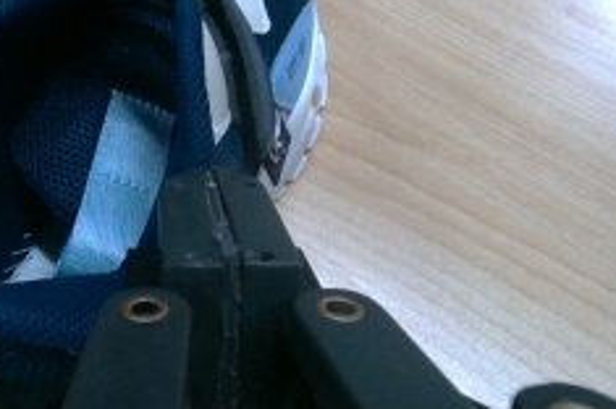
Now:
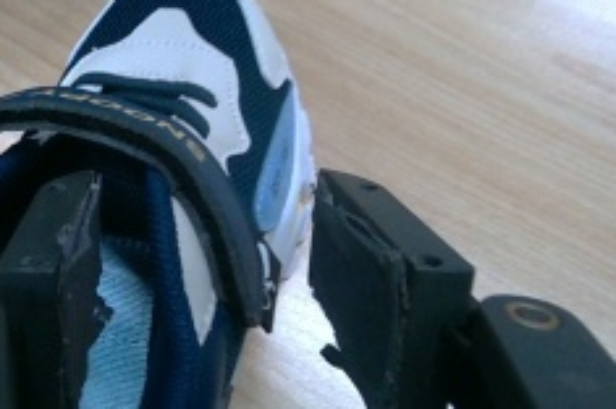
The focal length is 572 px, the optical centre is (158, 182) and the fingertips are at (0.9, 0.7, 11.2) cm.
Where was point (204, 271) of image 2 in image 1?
[223, 89]
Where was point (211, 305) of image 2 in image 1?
[226, 119]
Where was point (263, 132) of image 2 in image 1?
[282, 23]
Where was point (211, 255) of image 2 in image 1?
[230, 76]
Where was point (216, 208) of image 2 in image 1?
[238, 30]
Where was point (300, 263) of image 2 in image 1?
[307, 170]
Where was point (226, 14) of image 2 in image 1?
out of view
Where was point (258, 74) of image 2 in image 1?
out of view
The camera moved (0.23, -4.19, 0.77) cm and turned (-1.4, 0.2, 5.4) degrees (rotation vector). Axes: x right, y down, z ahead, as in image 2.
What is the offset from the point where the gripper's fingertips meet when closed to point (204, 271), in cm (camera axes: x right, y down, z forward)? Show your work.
Match in image 1: (223, 89)
Lens distortion: small
With the camera's turn undone = (223, 89) rotated by (1.4, -0.2, -5.4) degrees = (212, 69)
Parallax in y = 69 - 271 = -202 px
Pixels from centre = 69 - 182 = -113 px
Depth = (focal length * move down - pixels from centre * move ahead) / parallax = (572 * (-4.19) - (-113) * 0.77) / (-202) = (-2396.68 - (-87.01)) / (-202) = -2309.67 / (-202) = 11.4 cm
Right of the camera = (x - centre x) * depth / focal length = (204 - 158) * 11.4 / 572 = 0.9 cm
Down from the camera = (y - centre y) * depth / focal length = (271 - 182) * 11.4 / 572 = 1.8 cm
From the fingertips = (right, down, depth) - fingertips = (0.9, 1.8, 11.4) - (0.9, 0.7, 11.2) = (0.0, 1.1, 0.2) cm
Would closing now pinch that exact spot? maybe
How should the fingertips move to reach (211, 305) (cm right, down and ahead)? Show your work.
Match in image 1: (226, 119)
Lens distortion: small
With the camera's turn undone = (226, 119) rotated by (1.4, -0.2, -5.4) degrees = (217, 99)
Parallax in y = 99 - 305 = -206 px
Pixels from centre = 99 - 182 = -83 px
Depth = (focal length * move down - pixels from centre * move ahead) / parallax = (572 * (-4.19) - (-83) * 0.77) / (-206) = (-2396.68 - (-63.91)) / (-206) = -2332.77 / (-206) = 11.3 cm
Right of the camera = (x - centre x) * depth / focal length = (211 - 158) * 11.3 / 572 = 1.0 cm
Down from the camera = (y - centre y) * depth / focal length = (305 - 182) * 11.3 / 572 = 2.4 cm
From the fingertips = (right, down, depth) - fingertips = (1.0, 2.4, 11.3) - (0.9, 0.7, 11.2) = (0.1, 1.7, 0.1) cm
Would closing now pinch that exact spot? maybe
